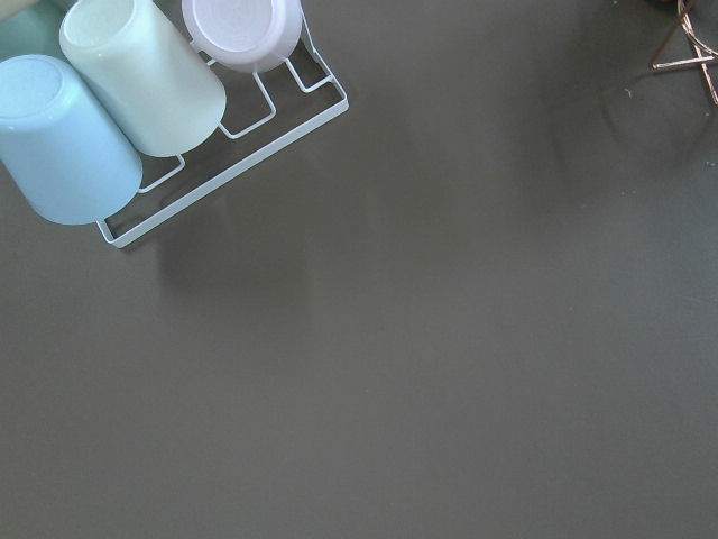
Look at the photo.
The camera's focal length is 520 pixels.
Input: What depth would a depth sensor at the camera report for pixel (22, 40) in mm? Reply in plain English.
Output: The depth is 334 mm.
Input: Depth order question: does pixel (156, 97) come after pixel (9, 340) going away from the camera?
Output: no
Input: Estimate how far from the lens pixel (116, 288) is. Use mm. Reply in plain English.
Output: It's 424 mm away.
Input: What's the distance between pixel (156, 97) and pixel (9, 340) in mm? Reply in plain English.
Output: My estimate is 253 mm.
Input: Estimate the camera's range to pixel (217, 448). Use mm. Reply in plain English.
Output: 384 mm from the camera.
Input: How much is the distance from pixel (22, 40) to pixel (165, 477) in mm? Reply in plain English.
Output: It comes to 313 mm.
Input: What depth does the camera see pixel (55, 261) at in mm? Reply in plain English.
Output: I'd say 436 mm.
